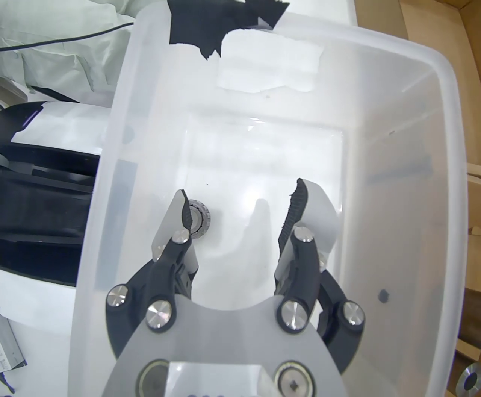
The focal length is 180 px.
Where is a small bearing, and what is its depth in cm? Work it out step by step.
Pixel: (200, 221)
Opposite edges: (199, 201), (201, 236)
Apparent size = sqrt((201 - 199)^2 + (236 - 201)^2) = 35 px
Actual size ≈ 3.4 cm
Depth = focal length * actual size / apparent size = 180 * 3.4 / 35 = 17.5 cm
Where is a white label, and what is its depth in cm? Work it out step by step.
Pixel: (266, 64)
Opposite edges: (221, 56), (317, 72)
Apparent size = sqrt((317 - 221)^2 + (72 - 56)^2) = 97 px
Actual size ≈ 6.7 cm
Depth = focal length * actual size / apparent size = 180 * 6.7 / 97 = 12.4 cm
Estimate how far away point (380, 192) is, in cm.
15.0
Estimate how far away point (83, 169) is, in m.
0.48
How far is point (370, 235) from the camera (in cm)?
15.4
